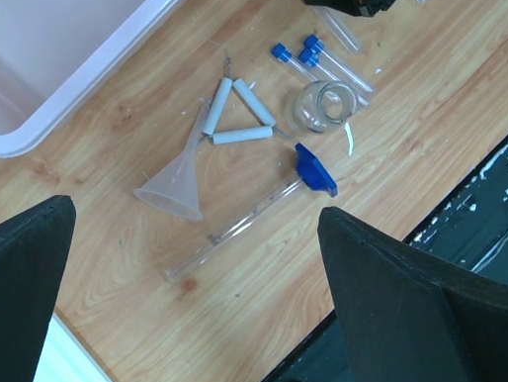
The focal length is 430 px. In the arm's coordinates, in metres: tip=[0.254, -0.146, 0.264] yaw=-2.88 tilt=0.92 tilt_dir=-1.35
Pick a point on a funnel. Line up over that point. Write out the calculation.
Funnel: pixel (169, 190)
Where the gripper would land: (183, 190)
Gap right in the picture: about -0.011 m
Gap up in the picture: about 0.000 m
Picture right, in the arm's axes = (cos(yaw), sin(yaw)) = (cos(-2.88), sin(-2.88)) = (-0.966, -0.259)
Picture up, in the arm's axes = (-sin(yaw), cos(yaw)) = (0.259, -0.966)
Move = gap right * picture right + gap up * picture up = -0.011 * (-0.966, -0.259) + 0.000 * (0.259, -0.966) = (0.011, 0.003) m
New position = tip + move = (0.254, -0.146) + (0.011, 0.003) = (0.265, -0.143) m
Length of the move = sqrt(0.011^2 + 0.003^2) = 0.011 m
Lined up before the move (within 0.02 m)? 0.011 < 0.02, so yes
